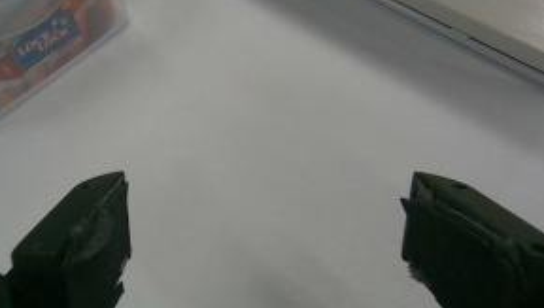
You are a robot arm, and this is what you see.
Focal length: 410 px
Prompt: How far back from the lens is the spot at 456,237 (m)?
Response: 0.084 metres

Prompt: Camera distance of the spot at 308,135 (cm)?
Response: 19.5 centimetres

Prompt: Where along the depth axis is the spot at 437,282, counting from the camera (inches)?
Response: 3.6 inches

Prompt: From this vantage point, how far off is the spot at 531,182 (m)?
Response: 0.186 metres

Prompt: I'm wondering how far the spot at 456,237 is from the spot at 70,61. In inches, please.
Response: 7.9 inches

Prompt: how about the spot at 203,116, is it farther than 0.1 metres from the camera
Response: yes

